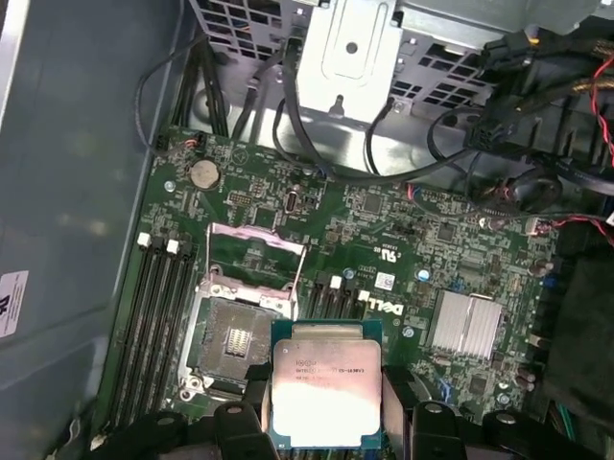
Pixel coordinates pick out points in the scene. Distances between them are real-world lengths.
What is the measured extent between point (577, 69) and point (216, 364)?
29.0 cm

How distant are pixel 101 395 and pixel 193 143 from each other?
19.8 centimetres

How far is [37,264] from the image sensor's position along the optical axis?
180 millimetres

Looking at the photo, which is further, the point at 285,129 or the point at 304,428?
the point at 285,129

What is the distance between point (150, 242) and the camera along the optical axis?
0.266 metres

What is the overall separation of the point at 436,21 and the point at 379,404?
0.192 m

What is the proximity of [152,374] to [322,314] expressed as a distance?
13.4 centimetres

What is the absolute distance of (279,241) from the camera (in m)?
0.279

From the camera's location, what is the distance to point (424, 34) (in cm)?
20.0

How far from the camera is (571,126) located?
0.209m

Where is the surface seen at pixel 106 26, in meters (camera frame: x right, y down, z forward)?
(-0.099, -0.104, 0.186)

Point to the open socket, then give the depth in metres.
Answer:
[240,338], 0.278 metres

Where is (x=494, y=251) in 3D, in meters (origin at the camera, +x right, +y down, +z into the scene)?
(0.141, 0.013, 0.284)

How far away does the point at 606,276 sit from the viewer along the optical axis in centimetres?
23.2

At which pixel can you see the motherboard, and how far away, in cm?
(403, 230), 27.7 cm

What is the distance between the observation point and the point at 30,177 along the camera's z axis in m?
0.156

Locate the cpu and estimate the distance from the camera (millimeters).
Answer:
(326,387), 146 millimeters

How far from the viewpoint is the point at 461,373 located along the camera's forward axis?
11.22 inches

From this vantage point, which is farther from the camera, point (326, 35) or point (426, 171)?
point (426, 171)

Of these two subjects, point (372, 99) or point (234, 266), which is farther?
point (234, 266)
